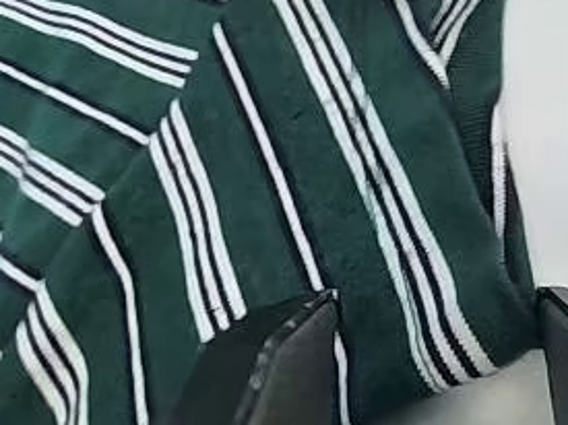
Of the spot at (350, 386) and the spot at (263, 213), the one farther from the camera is the spot at (263, 213).
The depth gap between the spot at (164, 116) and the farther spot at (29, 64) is 4 centimeters.
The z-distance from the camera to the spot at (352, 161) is 12 centimeters.
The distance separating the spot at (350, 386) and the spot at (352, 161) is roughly 4 centimeters.
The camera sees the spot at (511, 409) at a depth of 10 centimeters.
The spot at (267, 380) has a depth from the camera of 7 centimeters.
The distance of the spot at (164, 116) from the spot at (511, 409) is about 10 centimeters.
